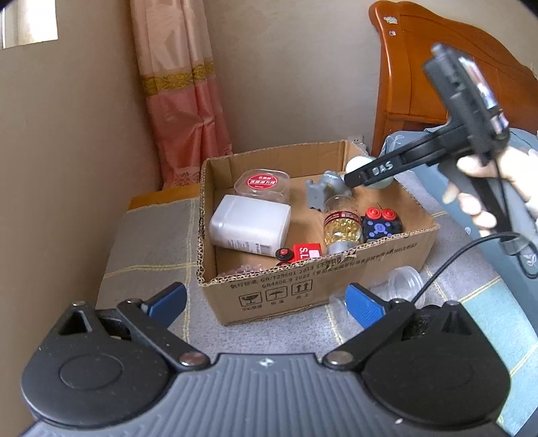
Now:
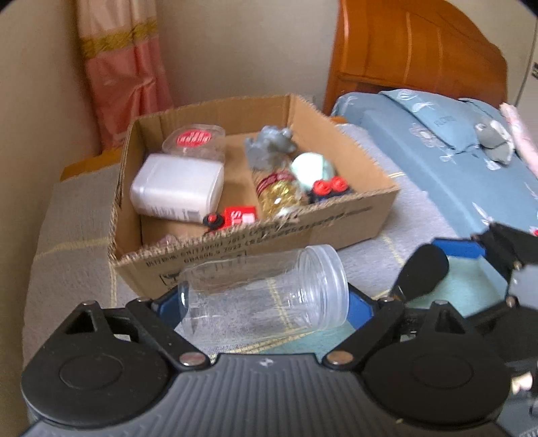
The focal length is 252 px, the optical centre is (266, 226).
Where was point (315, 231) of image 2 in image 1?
[369, 265]
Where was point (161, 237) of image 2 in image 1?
[238, 266]
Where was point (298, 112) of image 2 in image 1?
[352, 156]
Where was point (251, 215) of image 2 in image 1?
[316, 251]
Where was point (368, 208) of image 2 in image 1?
[412, 245]
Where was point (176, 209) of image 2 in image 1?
[250, 243]
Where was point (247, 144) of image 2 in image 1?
[307, 186]
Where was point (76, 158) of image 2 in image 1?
[139, 188]
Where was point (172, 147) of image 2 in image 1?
[242, 188]
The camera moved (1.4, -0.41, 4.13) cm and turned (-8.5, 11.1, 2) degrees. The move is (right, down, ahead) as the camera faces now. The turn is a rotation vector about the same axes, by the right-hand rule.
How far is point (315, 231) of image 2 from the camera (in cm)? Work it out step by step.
Same point in image 1: (369, 265)
Lens distortion: too large to triangulate
Estimated depth ≈ 20.2 cm
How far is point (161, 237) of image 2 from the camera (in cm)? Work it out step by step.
Same point in image 1: (238, 266)
Lens distortion: too large to triangulate
Estimated depth ≈ 23.4 cm
